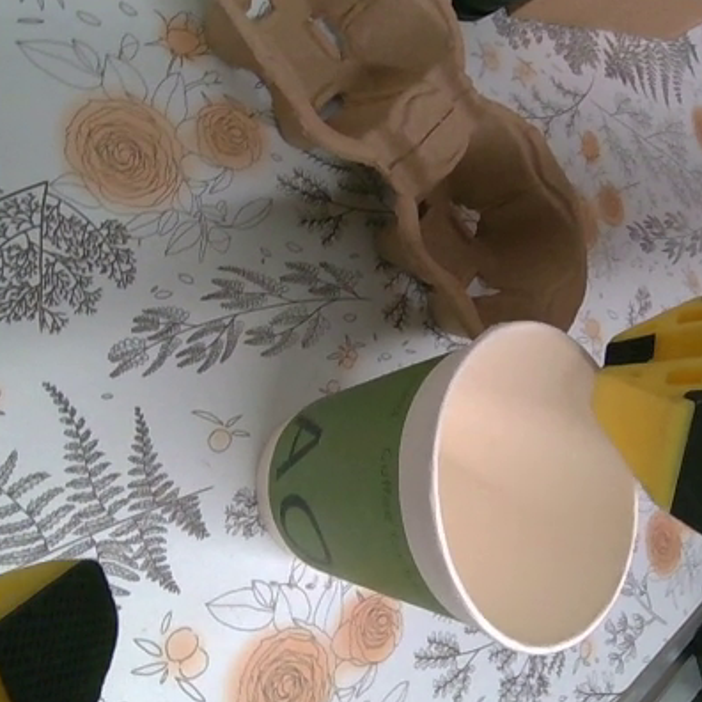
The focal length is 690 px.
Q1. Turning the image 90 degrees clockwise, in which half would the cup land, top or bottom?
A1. Bottom

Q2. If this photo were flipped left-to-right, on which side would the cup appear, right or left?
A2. Left

